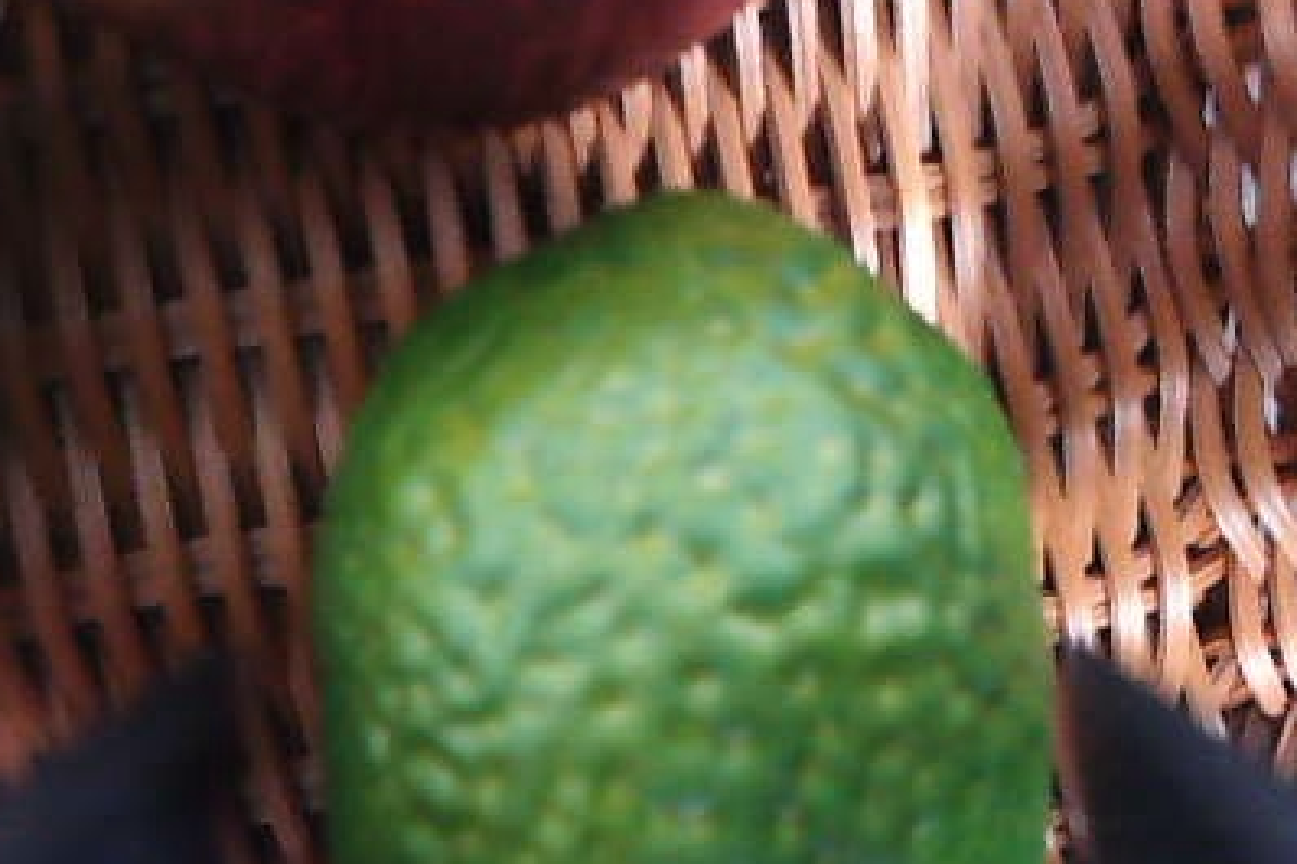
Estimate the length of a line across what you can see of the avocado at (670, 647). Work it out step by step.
Actual size: about 4.8 cm
Endpoints: (317, 647), (1050, 647)
Size in the image = 1050 - 317 = 733 px
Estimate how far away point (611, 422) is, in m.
0.09
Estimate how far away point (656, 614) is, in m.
0.08
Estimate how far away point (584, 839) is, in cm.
8.6
